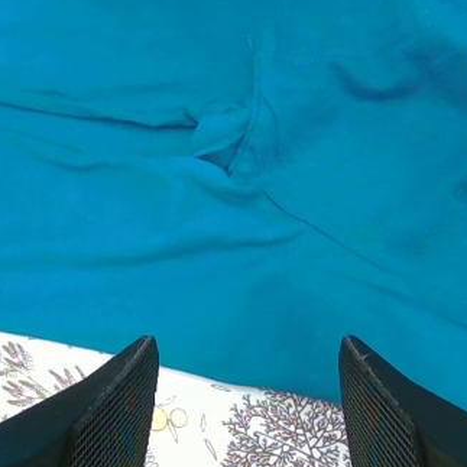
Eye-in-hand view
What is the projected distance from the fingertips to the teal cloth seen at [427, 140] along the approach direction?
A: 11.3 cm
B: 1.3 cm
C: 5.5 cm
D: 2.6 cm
A
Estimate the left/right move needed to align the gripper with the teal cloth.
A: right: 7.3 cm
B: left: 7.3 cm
A
